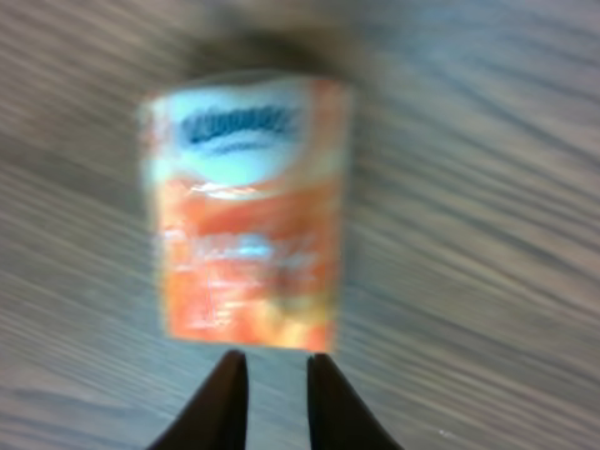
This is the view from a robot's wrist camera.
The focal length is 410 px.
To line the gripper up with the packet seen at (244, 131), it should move 8 millimeters left and 53 millimeters up.
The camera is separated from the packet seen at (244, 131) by 86 millimeters.
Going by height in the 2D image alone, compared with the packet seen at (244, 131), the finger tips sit lower.
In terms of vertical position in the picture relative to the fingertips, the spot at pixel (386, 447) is further down.
